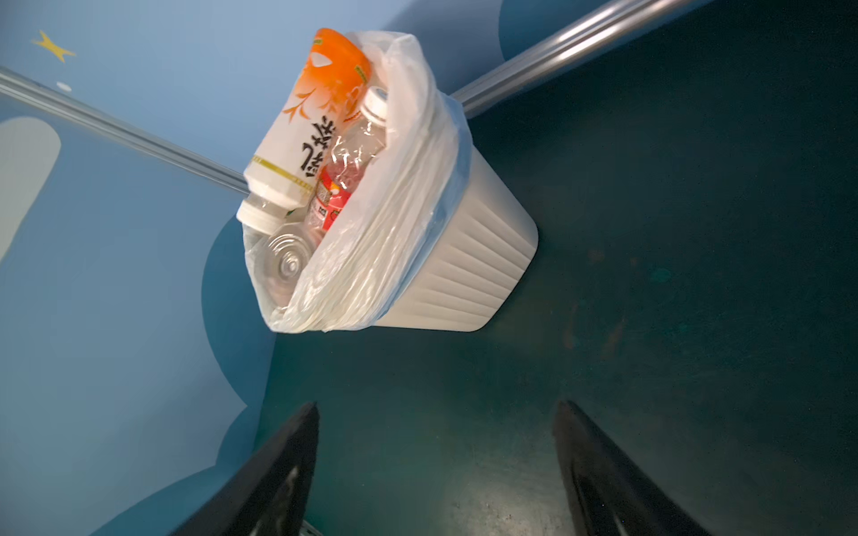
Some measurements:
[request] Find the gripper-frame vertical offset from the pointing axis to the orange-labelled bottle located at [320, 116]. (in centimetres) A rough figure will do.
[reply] Shift 7 cm up.
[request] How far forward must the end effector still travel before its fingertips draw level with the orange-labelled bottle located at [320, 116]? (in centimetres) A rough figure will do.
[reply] Estimated 25 cm.
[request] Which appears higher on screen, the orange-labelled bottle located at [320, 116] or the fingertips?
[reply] In the frame, the orange-labelled bottle located at [320, 116] appears higher than the fingertips.
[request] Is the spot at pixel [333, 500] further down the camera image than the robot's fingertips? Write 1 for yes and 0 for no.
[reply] 1.
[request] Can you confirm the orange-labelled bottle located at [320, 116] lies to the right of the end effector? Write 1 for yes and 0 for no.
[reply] 0
